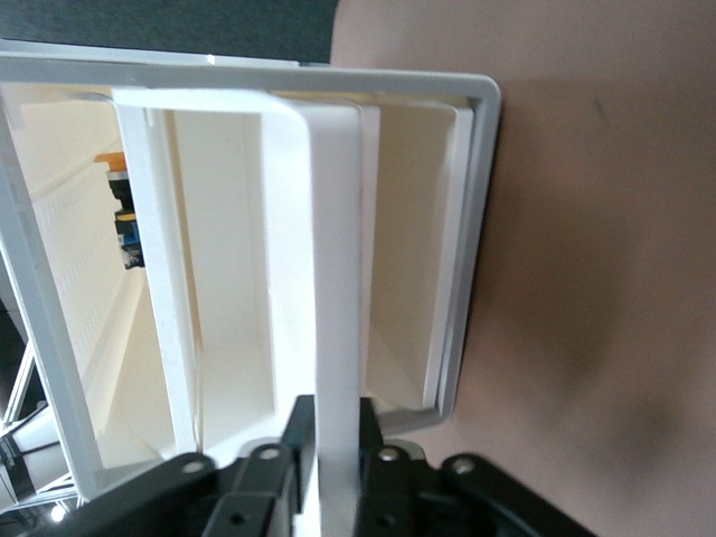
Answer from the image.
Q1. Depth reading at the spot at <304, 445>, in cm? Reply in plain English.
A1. Seen from the camera, the spot at <304, 445> lies at a depth of 13.1 cm.

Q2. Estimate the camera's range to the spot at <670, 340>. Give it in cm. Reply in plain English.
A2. The camera depth at the spot at <670, 340> is 18.7 cm.

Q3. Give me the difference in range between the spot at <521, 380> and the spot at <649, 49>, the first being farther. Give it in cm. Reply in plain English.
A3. The depth gap between the spot at <649, 49> and the farther spot at <521, 380> is 9.9 cm.

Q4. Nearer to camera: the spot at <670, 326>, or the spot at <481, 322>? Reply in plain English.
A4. Weighing the spot at <670, 326> against the spot at <481, 322> for camera distance, the nearer is the spot at <670, 326>.

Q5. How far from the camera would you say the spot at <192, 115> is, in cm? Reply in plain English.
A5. In this image, the depth of the spot at <192, 115> is roughly 32.1 cm.

